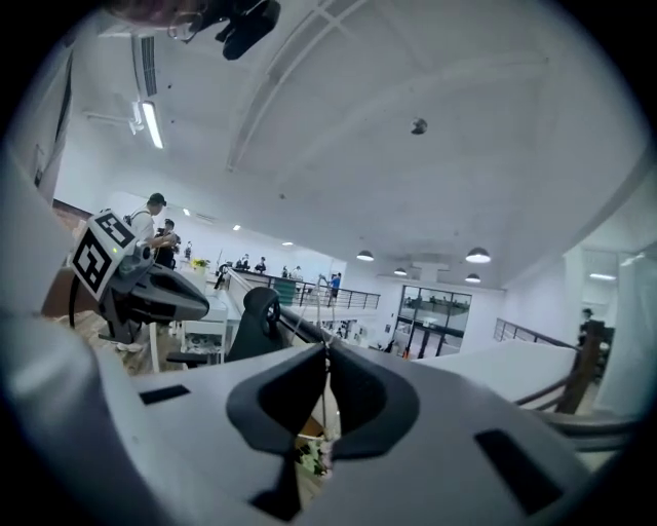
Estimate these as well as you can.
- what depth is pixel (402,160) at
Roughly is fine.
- Approximately 243 cm
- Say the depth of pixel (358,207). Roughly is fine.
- Approximately 444 cm
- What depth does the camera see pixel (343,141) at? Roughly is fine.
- Approximately 234 cm
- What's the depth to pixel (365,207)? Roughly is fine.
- Approximately 435 cm
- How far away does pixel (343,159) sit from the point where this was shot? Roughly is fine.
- Approximately 281 cm
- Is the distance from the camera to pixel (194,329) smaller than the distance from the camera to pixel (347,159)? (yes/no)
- Yes
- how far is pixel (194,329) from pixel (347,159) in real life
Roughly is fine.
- Approximately 352 cm
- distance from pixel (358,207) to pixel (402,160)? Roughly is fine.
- Approximately 208 cm
